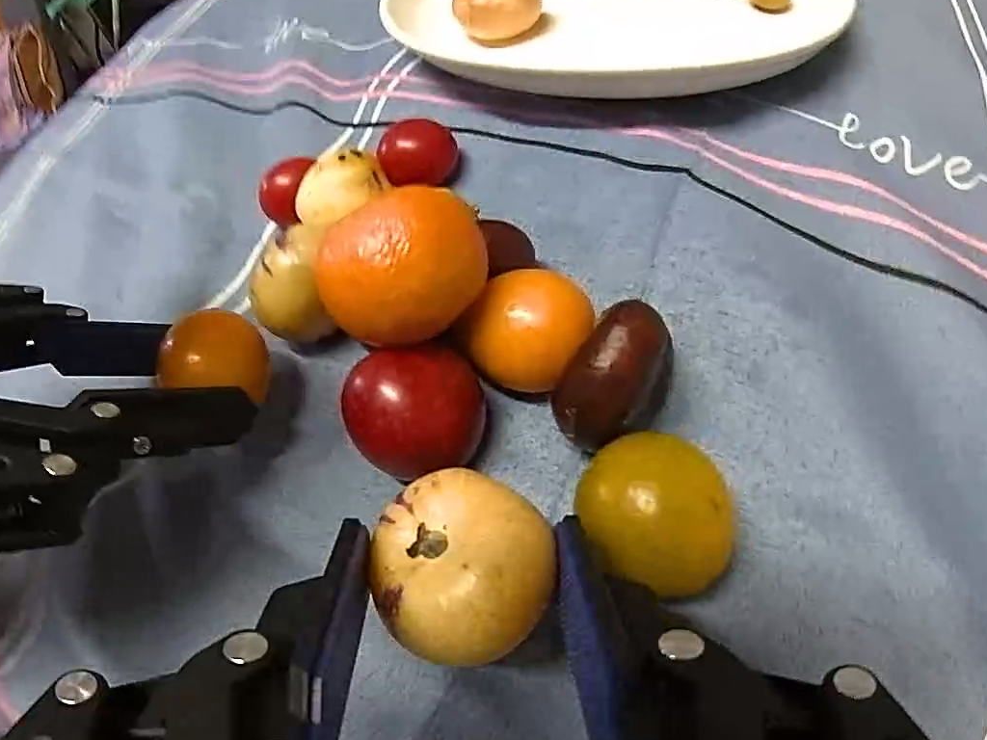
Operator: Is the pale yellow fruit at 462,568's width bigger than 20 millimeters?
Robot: yes
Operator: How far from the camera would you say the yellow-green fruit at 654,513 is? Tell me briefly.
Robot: Maybe 120 millimeters.
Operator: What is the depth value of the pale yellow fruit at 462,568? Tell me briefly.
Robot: 105 millimeters, roughly.
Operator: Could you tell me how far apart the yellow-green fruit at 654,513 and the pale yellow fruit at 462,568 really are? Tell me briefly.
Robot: Best guess: 44 millimeters.
